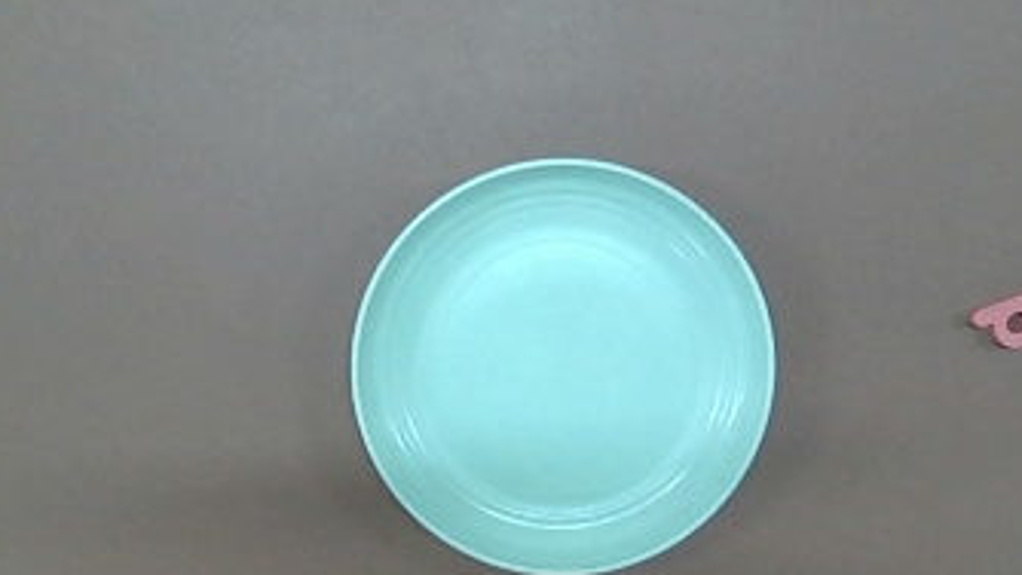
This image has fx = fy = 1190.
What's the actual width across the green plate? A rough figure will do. Probably around 0.20 meters.
